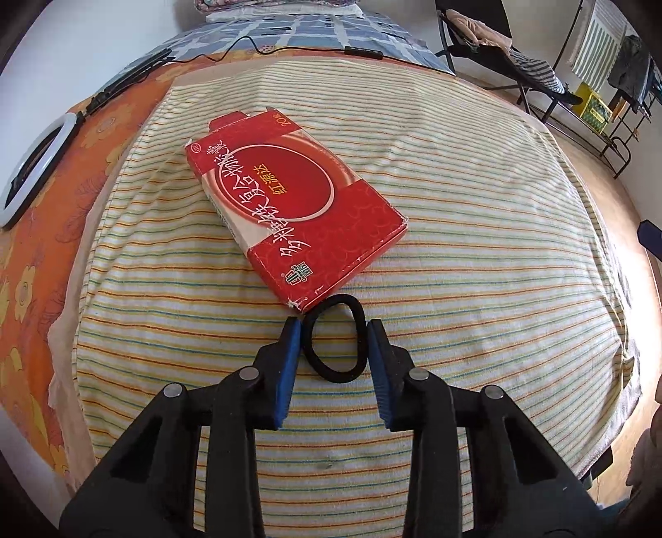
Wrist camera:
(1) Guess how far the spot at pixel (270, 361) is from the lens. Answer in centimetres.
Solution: 8.5 centimeters.
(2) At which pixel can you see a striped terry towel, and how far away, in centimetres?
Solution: (455, 215), 16.6 centimeters
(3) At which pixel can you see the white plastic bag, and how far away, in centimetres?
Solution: Can't see any white plastic bag.
